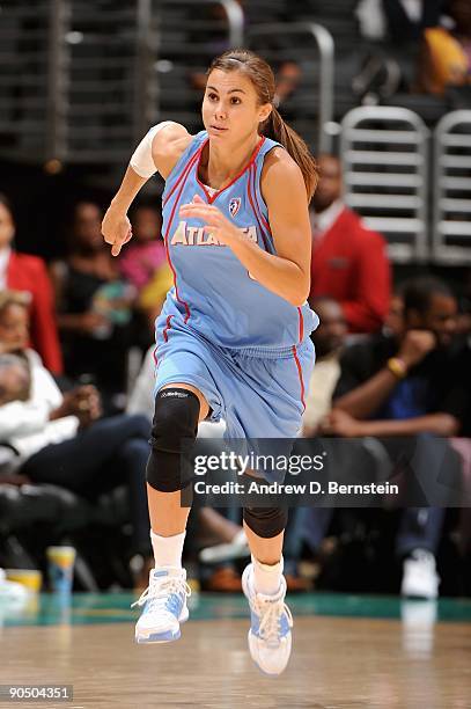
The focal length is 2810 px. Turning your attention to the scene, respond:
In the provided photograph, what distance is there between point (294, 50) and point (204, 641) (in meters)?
10.9

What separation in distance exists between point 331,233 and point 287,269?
10639mm

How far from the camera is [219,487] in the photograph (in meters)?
8.81

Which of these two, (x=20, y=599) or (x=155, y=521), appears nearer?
(x=155, y=521)

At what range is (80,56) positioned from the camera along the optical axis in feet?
74.1

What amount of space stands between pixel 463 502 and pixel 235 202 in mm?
5128

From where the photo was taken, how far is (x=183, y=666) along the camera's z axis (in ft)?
30.8

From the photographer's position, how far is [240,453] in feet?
28.1

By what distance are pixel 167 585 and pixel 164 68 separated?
13.3 meters

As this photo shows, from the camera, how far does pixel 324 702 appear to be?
756 centimetres

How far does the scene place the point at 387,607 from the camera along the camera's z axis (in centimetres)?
1479

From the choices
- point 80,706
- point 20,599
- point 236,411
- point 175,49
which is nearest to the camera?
point 80,706

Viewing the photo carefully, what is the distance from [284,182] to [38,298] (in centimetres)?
920

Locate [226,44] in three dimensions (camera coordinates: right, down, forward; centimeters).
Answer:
(-7, -232, 2106)

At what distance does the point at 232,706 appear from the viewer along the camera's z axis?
7.38 meters

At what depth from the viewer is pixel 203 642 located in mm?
10969

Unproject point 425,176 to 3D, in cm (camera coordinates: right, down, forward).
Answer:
(147, -138, 2178)

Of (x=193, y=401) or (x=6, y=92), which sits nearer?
(x=193, y=401)

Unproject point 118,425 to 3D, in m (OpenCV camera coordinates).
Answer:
(-0.65, 0.39, 15.56)

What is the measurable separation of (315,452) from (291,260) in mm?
1288

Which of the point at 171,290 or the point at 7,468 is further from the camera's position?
the point at 7,468

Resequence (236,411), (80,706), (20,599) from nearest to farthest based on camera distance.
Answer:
(80,706)
(236,411)
(20,599)

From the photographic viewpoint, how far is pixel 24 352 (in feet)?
51.5
